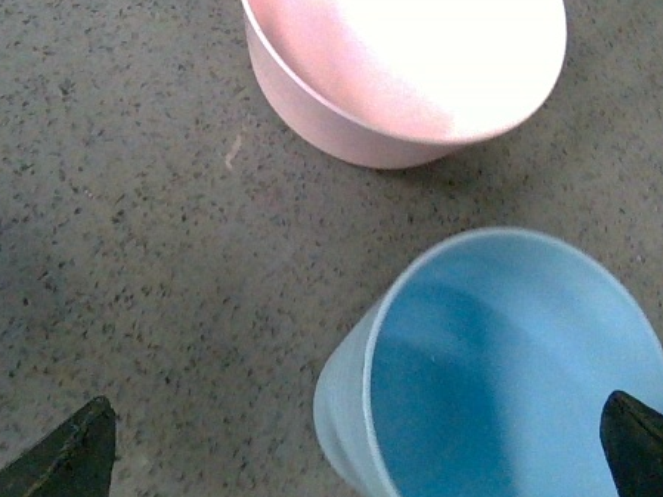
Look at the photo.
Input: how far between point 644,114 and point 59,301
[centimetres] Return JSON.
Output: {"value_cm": 27}
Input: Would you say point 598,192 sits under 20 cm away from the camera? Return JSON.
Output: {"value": false}
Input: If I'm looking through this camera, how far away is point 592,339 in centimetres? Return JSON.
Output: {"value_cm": 15}
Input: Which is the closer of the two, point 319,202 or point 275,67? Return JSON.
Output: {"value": "point 275,67"}
